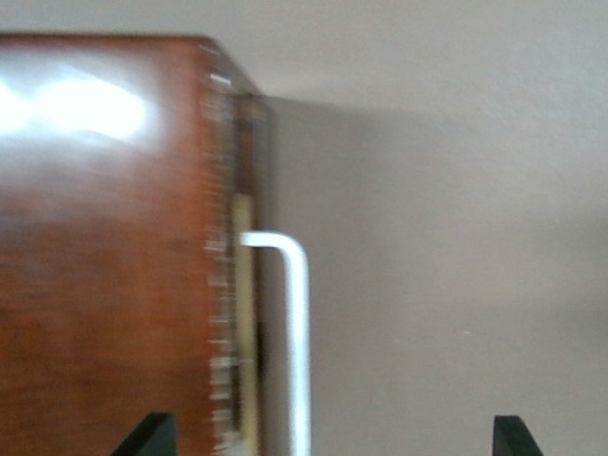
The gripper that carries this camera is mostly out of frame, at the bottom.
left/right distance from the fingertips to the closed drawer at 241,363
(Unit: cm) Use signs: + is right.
-5.7
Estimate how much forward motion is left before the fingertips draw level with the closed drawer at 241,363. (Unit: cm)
12.0
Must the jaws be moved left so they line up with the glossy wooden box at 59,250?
Yes.
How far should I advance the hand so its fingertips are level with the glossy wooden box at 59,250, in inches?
2.7
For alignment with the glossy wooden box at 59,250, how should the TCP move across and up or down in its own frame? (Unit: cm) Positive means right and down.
[-12.2, -5.3]
